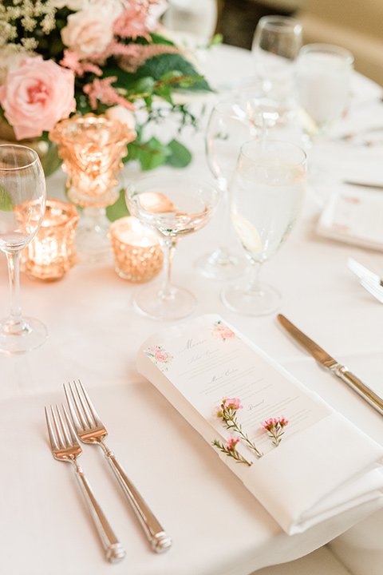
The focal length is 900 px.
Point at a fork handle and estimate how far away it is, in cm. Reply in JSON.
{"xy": [140, 508], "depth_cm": 69.0}
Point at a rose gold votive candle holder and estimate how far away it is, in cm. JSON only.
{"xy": [53, 243], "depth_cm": 91.1}
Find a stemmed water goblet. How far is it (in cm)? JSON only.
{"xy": [222, 166], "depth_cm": 96.3}
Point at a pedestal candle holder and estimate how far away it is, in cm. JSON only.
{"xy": [92, 175], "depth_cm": 95.5}
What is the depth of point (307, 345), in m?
0.866
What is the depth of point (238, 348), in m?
0.824
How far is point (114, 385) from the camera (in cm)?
80.7
